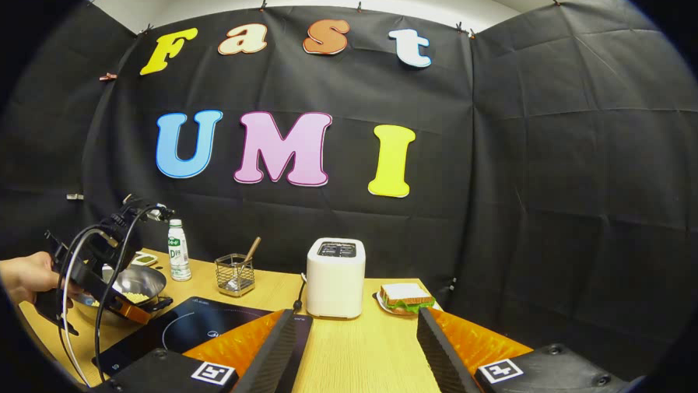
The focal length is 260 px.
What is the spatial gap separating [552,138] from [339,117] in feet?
2.69

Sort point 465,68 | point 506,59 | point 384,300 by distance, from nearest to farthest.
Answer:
point 384,300
point 506,59
point 465,68

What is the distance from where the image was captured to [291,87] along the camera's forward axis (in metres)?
0.93

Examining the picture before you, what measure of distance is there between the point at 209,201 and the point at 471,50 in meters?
1.54

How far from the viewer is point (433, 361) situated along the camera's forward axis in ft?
0.31

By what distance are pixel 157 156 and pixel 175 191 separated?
0.658 feet

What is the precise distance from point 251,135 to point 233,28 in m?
0.70

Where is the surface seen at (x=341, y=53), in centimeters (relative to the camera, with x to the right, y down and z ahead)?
(-3.9, -72.0, 94.3)

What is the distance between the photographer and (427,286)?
3.335ft

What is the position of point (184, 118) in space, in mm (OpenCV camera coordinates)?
(-710, -384, 865)

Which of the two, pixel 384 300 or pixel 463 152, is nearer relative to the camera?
pixel 384 300

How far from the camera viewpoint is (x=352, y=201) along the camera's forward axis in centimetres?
97.2

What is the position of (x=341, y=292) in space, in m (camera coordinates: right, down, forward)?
(-0.016, 0.235, 0.502)

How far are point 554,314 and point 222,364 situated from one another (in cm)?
95.3

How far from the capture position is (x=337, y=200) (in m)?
0.97

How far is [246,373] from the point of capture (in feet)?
0.22

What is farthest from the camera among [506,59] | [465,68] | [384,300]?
[465,68]

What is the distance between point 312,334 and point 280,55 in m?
1.16

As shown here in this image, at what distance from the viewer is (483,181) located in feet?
3.16

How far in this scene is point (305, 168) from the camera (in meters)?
0.95

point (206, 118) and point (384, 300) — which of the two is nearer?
point (384, 300)

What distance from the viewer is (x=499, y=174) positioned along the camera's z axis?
881 mm

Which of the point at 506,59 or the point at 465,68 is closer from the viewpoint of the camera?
the point at 506,59
